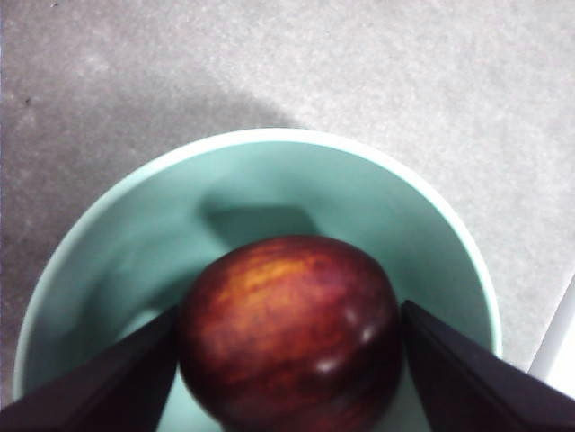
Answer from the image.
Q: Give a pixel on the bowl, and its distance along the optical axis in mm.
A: <270, 145>, 103 mm
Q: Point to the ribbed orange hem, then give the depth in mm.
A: not visible
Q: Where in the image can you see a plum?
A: <289, 332>
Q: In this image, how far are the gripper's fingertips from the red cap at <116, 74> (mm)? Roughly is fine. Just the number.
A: not found
